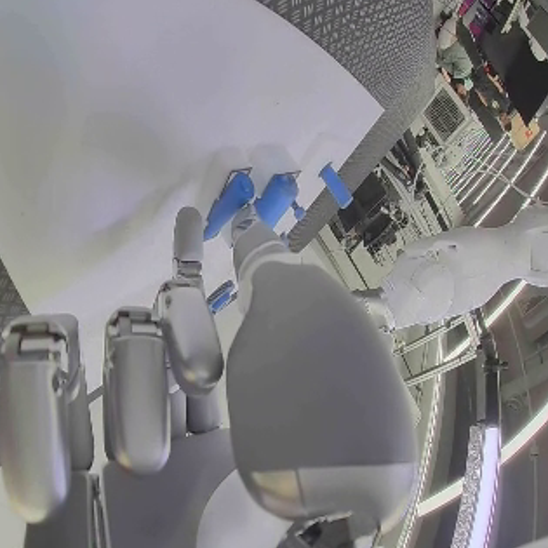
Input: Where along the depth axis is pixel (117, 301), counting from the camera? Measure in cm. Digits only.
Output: 16
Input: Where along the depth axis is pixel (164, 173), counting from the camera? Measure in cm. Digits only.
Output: 11
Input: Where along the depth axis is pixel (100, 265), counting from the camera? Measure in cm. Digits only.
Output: 11
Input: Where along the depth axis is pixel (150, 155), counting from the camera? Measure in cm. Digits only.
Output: 9
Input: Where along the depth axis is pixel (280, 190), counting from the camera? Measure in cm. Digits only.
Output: 16
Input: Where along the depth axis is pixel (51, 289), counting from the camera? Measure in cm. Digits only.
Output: 9
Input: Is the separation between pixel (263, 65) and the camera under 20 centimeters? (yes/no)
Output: yes
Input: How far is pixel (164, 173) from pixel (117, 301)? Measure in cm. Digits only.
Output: 10
